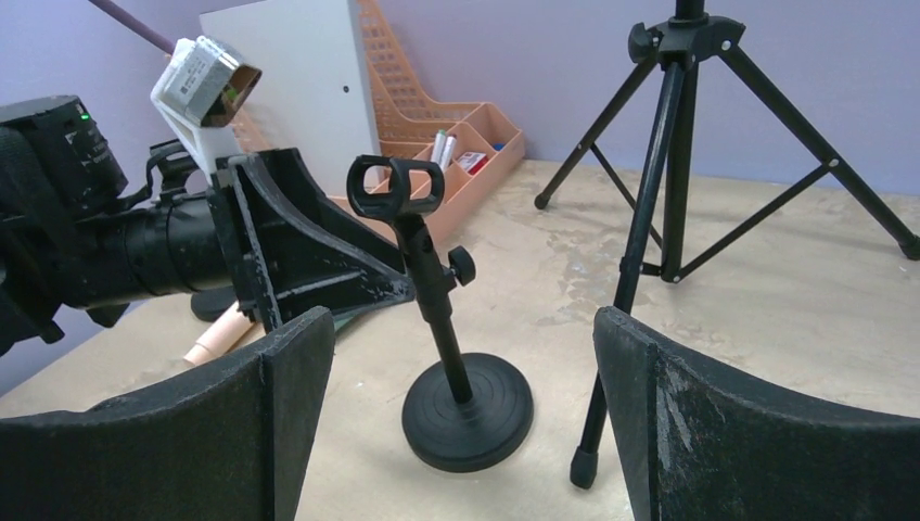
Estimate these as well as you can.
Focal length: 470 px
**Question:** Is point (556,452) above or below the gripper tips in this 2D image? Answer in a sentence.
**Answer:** Point (556,452) appears below the gripper tips in the 2D image.

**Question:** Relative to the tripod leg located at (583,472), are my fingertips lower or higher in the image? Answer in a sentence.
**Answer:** The fingertips are higher in the image.

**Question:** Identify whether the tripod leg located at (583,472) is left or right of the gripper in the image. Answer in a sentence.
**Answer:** Relative to my fingers, the tripod leg located at (583,472) is on my right.

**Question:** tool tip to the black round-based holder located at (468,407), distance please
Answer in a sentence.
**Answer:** Distance from the claw tips to the black round-based holder located at (468,407) is estimated at 10.2 inches.

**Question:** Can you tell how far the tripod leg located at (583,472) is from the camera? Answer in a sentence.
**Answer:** By my estimate, the tripod leg located at (583,472) is 13.0 inches from the camera.

